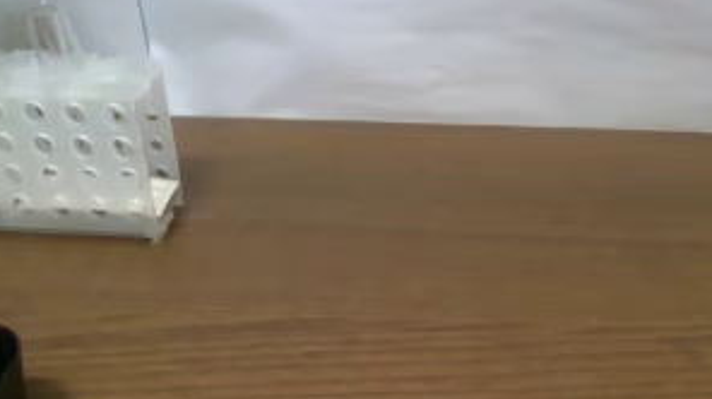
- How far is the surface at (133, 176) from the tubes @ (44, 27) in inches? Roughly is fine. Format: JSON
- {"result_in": 9}
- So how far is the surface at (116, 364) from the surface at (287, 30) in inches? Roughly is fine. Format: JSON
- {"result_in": 12}
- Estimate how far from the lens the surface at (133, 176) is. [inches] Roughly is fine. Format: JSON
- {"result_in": 18}
